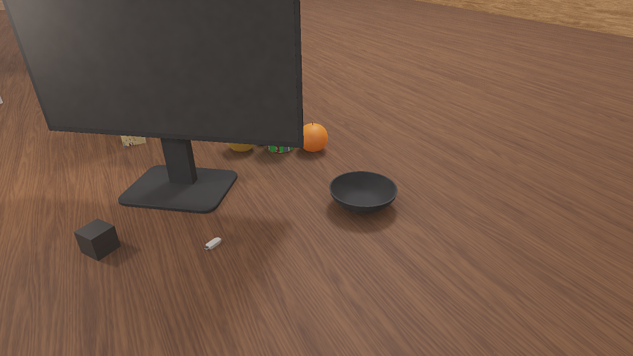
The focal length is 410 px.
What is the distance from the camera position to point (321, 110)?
4.368 feet

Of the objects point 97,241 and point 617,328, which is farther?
point 97,241

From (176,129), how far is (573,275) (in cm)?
77.0

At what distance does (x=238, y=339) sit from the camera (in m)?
0.572

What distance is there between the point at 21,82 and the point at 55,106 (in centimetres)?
101.0

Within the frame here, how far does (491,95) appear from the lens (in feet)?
4.752

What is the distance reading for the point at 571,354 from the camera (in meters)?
0.547

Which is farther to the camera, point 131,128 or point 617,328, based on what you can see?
point 131,128

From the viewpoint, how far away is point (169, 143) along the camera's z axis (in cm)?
87.0

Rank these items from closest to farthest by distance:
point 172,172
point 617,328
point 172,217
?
point 617,328 < point 172,217 < point 172,172

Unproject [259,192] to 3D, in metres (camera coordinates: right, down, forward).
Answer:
(-0.125, 0.032, 0.904)

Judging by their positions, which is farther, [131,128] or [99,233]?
[131,128]

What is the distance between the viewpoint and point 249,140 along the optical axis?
823mm

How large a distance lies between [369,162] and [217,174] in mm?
368

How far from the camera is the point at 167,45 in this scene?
2.468 ft

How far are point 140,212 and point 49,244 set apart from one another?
16.6cm

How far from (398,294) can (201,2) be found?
0.584 meters

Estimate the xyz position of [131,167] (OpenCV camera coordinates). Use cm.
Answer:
(-45.2, -2.5, 100.7)

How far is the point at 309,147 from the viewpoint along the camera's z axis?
3.421 feet

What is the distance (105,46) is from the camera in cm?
77.5

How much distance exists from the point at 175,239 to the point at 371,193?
40.6 cm

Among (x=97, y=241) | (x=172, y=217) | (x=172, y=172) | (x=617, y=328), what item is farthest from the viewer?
(x=172, y=172)

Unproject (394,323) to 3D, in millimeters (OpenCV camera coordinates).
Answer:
(113, 209, 594)
